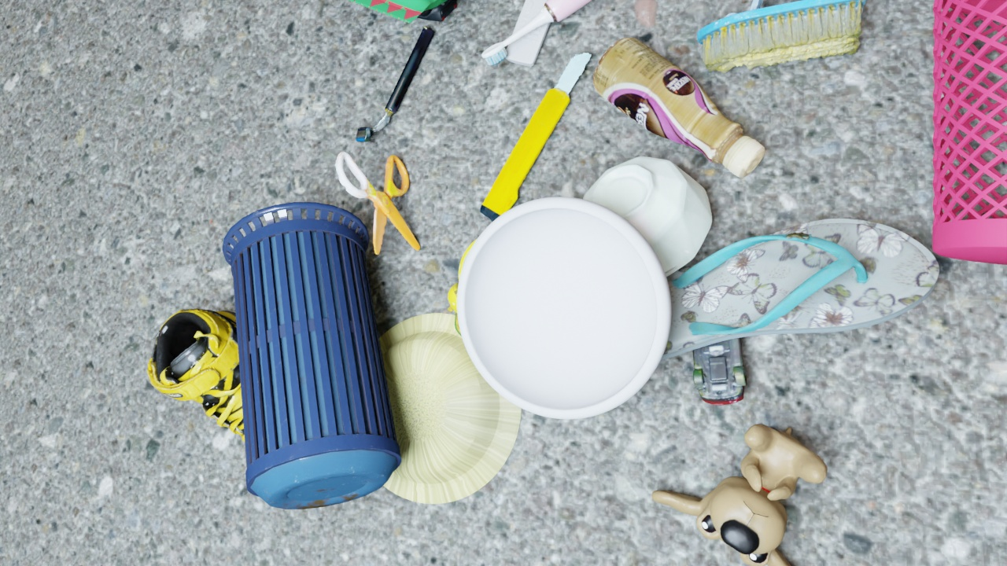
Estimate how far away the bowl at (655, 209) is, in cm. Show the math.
Edge pixels: (607, 169), (697, 252)
Physical size parallel to the image plane ~ 10.5 cm
Size in pixels = sqrt((697 - 607)**2 + (252 - 169)**2) = 122 px
Focal length ~ 720 px
Distance from the camera = focal length * physical size / size in pixels = 720 * 10.5 / 122 = 62.0 cm
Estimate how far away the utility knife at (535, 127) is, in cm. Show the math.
Edge pixels: (580, 53), (490, 219)
Physical size parallel to the image plane ~ 18.6 cm
Size in pixels = sqrt((580 - 490)**2 + (219 - 53)**2) = 189 px
Distance from the camera = focal length * physical size / size in pixels = 720 * 18.6 / 189 = 70.9 cm
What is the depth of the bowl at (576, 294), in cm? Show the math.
Edge pixels: (562, 197), (562, 418)
Physical size parallel to the image plane ~ 18.2 cm
Size in pixels = 418 - 197 = 221 px
Distance from the camera = focal length * physical size / size in pixels = 720 * 18.2 / 221 = 59.3 cm
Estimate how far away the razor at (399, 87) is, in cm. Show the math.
Edge pixels: (434, 30), (362, 142)
Physical size parallel to the image plane ~ 14.3 cm
Size in pixels = sqrt((434 - 362)**2 + (142 - 30)**2) = 133 px
Distance from the camera = focal length * physical size / size in pixels = 720 * 14.3 / 133 = 77.4 cm
